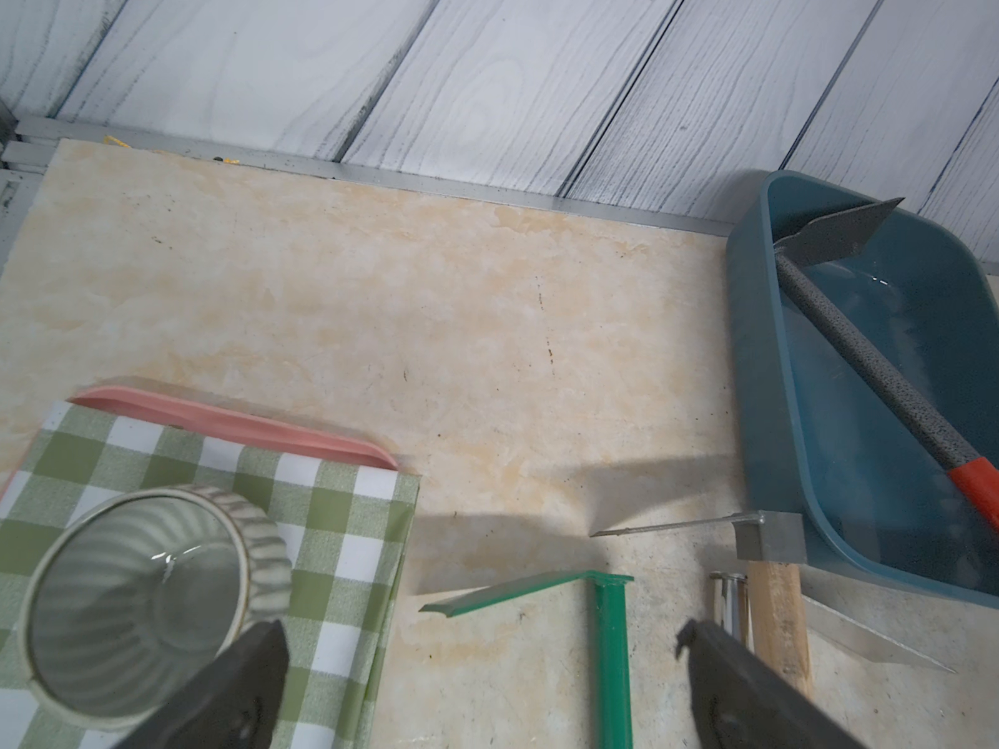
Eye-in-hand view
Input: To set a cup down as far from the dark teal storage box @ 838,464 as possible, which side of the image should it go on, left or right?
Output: Left
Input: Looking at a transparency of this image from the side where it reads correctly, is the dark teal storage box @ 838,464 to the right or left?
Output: Right
